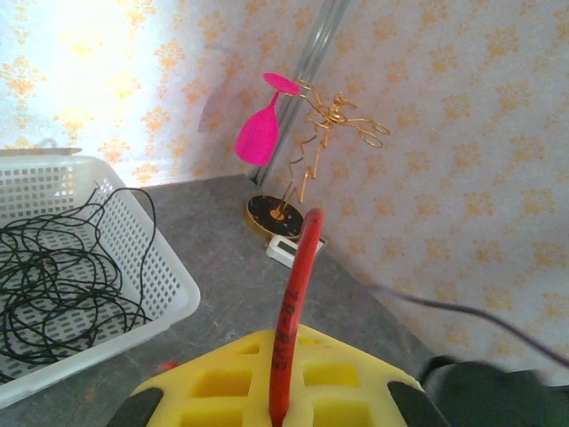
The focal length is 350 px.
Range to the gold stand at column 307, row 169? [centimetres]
85.1 cm.
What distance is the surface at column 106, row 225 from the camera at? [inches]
22.6 in.
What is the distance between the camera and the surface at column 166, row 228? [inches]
26.9 in.
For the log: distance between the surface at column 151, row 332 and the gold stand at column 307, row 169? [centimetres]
55.9 cm.
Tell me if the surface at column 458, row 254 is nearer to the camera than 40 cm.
No.
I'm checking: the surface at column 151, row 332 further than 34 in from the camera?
No.
